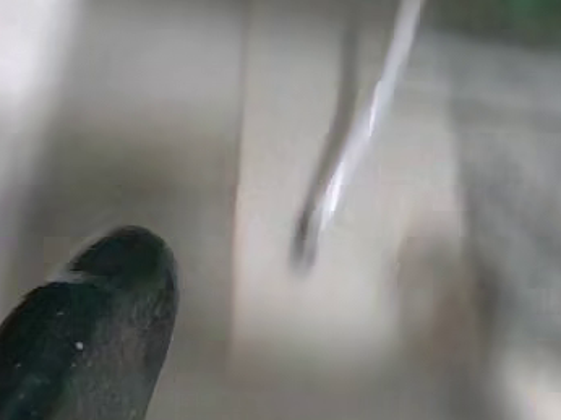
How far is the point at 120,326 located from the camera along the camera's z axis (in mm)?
76

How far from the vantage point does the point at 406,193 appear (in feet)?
2.603

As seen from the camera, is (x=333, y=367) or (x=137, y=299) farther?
(x=333, y=367)

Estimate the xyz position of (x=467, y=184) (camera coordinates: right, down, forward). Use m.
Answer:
(0.234, -0.032, 0.806)

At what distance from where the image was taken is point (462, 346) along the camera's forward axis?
29.41 inches

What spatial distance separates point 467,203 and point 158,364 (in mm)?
746

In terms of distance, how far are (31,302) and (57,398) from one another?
15 millimetres

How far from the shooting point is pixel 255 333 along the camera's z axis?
2.401ft

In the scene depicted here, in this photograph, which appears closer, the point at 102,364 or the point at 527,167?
the point at 102,364

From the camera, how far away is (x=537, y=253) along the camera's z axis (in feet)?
2.577

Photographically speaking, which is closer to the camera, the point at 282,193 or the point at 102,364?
the point at 102,364

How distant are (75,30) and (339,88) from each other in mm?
339

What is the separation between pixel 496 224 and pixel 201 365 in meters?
0.388

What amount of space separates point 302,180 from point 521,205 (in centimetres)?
27.6

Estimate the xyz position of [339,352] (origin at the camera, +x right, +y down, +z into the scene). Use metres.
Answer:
(0.067, 0.160, 0.734)

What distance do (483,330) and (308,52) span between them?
40.9 cm

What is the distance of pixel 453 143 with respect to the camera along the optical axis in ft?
2.698

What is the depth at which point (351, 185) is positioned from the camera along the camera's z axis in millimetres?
793

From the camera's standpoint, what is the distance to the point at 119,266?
3.35 inches

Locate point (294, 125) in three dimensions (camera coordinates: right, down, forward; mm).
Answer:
(18, -103, 816)

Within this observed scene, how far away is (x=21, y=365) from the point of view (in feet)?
0.211
